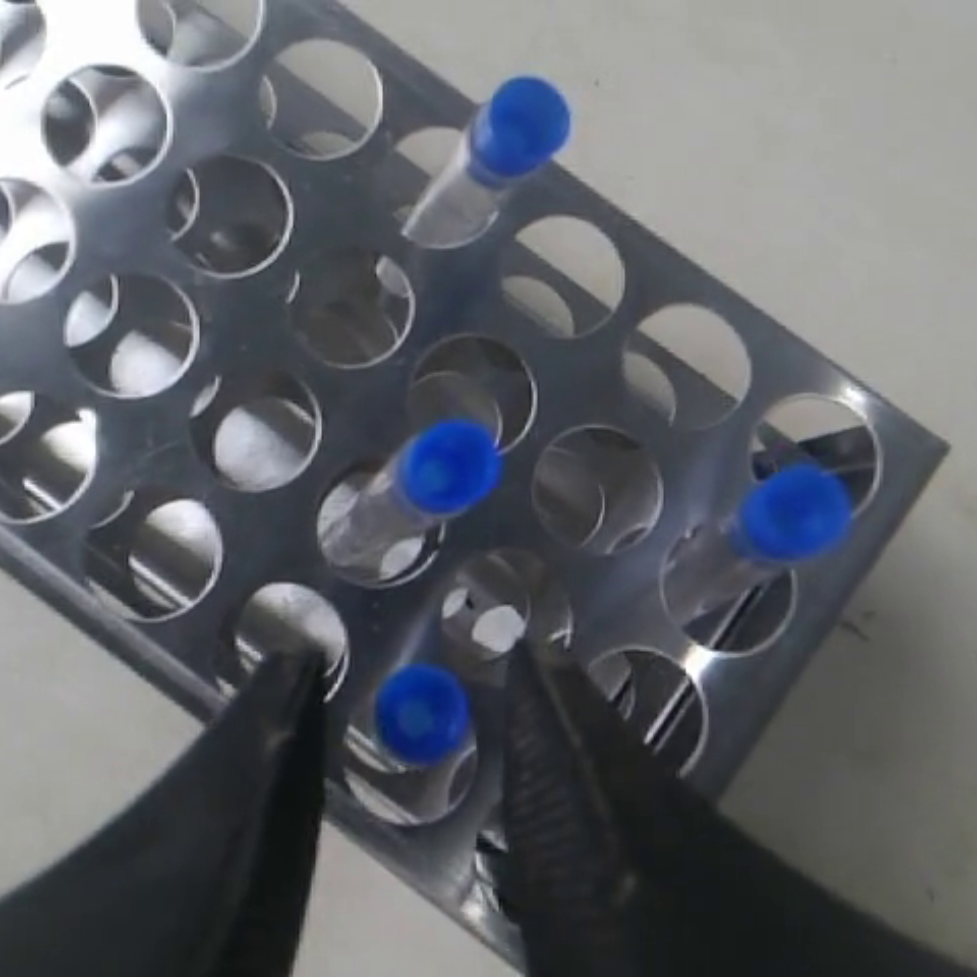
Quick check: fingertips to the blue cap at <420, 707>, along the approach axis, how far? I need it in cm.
About 2.6 centimeters along the axis.
